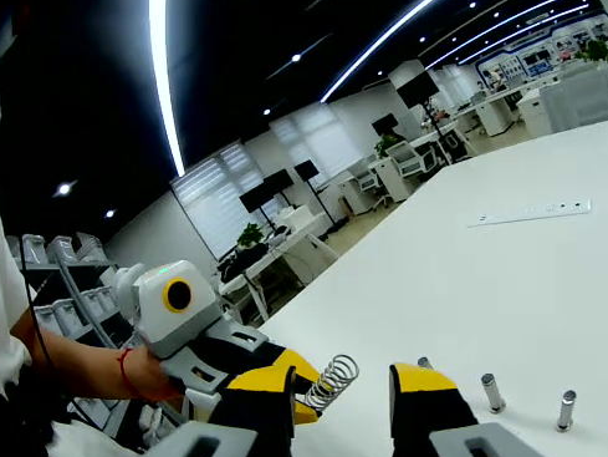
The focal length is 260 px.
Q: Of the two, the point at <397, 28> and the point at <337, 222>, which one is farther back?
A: That's the point at <337, 222>.
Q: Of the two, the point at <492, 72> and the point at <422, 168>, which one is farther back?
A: That's the point at <492, 72>.
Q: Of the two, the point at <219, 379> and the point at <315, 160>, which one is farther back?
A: That's the point at <315, 160>.
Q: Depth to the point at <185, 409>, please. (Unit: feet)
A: About 6.1 ft from the camera.
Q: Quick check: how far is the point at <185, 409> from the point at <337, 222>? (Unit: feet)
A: Looks like 13.9 ft.
